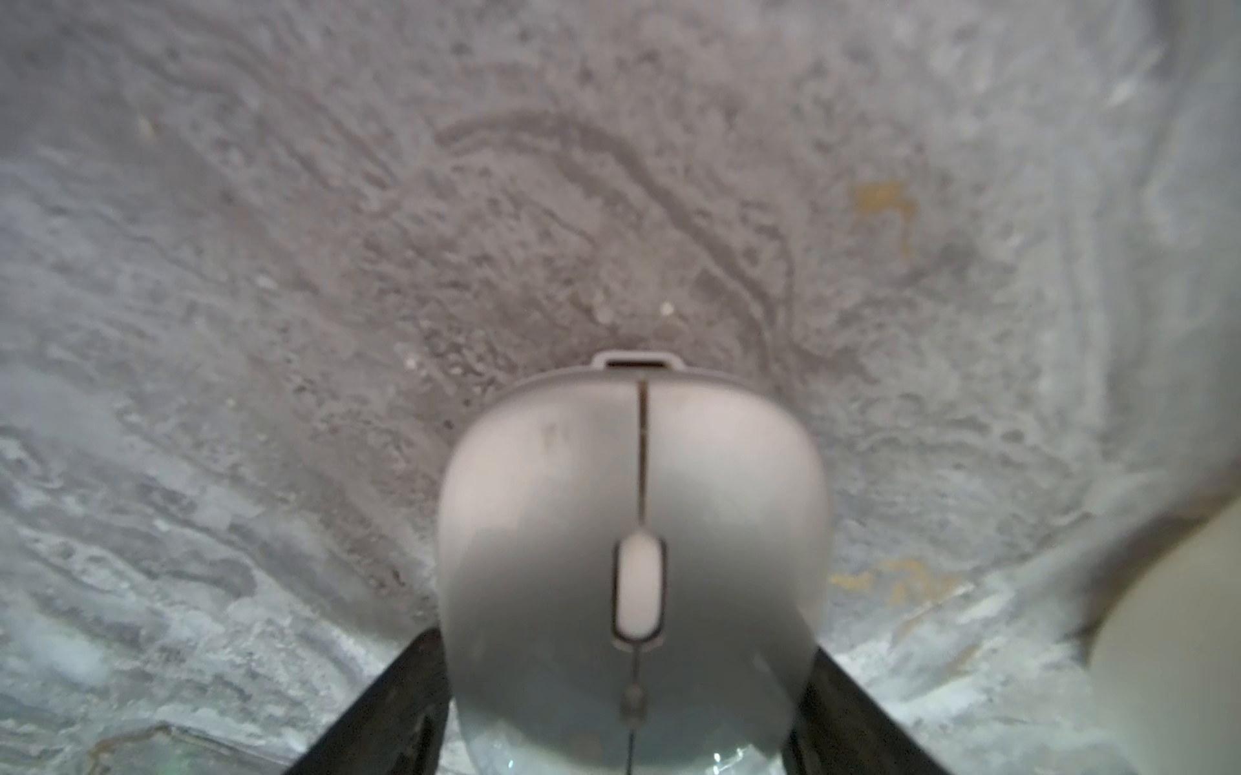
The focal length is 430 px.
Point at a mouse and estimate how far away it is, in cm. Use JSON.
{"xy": [635, 518], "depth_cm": 5.3}
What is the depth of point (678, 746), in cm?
6.5
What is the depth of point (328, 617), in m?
0.089
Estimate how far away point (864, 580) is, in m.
0.087
